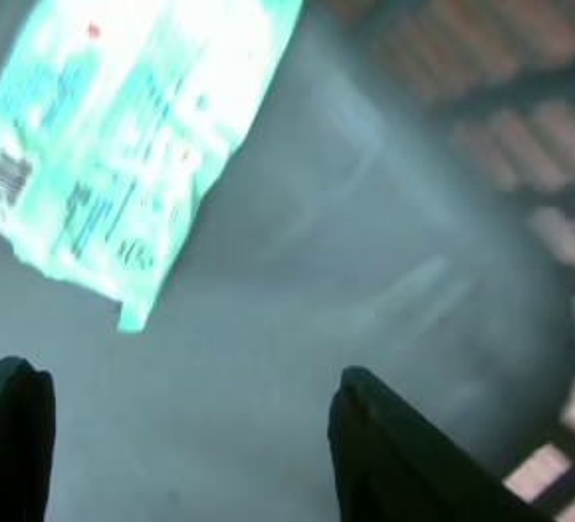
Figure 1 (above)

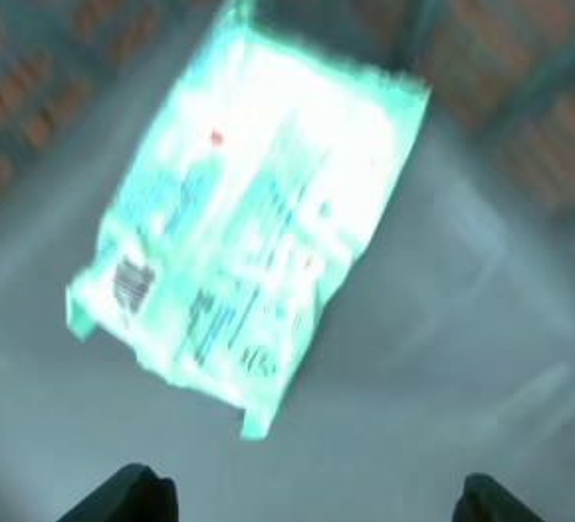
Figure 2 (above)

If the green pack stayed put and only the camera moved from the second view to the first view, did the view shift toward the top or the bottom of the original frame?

the bottom

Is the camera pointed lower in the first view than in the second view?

yes

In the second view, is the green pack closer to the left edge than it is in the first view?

no

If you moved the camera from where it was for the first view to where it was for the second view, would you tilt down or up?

up

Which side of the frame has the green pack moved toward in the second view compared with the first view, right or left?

right

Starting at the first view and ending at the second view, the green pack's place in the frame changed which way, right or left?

right

